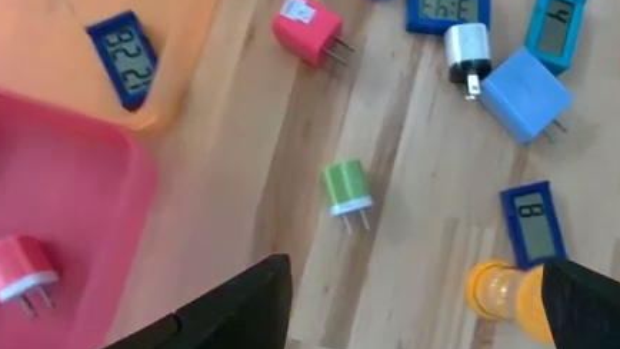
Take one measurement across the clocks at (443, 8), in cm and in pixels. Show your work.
Real size ~ 6.4 cm
Edge pixels: (406, 5), (490, 14)
Apparent size = sqrt((490 - 406)**2 + (14 - 5)**2) = 84 px
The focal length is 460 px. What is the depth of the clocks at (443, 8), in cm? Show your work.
Distance = focal length * real size / apparent size = 460 * 6.4 / 84 = 35.0 cm
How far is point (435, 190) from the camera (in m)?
0.348
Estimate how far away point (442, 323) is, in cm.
34.1
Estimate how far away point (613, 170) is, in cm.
36.3
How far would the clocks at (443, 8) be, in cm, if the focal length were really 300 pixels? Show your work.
Distance = focal length * real size / apparent size = 300 * 6.4 / 84 = 22.9 cm
